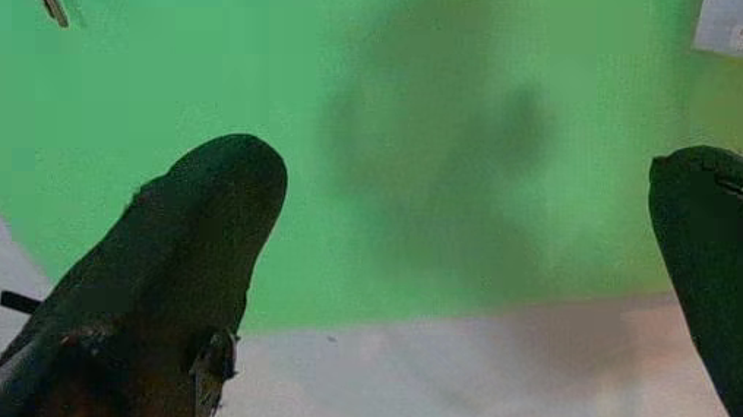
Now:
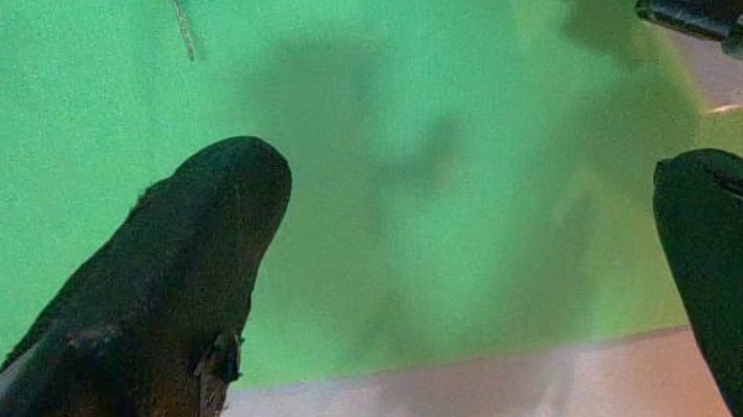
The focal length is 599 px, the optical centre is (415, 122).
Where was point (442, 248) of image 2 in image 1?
[577, 179]
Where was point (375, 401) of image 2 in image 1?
[498, 345]
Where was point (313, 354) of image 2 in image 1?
[433, 292]
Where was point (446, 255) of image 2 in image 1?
[582, 188]
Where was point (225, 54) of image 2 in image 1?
out of view
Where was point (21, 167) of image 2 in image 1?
[135, 86]
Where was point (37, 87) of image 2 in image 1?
out of view
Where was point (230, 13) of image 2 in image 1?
out of view
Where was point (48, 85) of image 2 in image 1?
out of view
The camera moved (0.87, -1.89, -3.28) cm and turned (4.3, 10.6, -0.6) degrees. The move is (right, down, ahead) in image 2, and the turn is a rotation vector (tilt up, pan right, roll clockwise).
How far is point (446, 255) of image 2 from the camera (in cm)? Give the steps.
Same point in image 1: (582, 188)
Lens distortion: small
Corrected for the turn = (582, 188) rotated by (-4.3, -10.6, 0.6) degrees = (467, 232)
Parallax in y = 232 - 255 = -23 px
Pixels from centre = 232 - 122 = 110 px
Depth = (focal length · move down - pixels from centre · move ahead) / parallax = (599 · (-1.89) - 110 · (-3.28)) / (-23) = (-1132.11 - (-360.8)) / (-23) = -771.31 / (-23) = 33.5 cm
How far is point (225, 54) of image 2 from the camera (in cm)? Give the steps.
Same point in image 1: out of view, so can't triangulate
Depth ≈ 25.6 cm
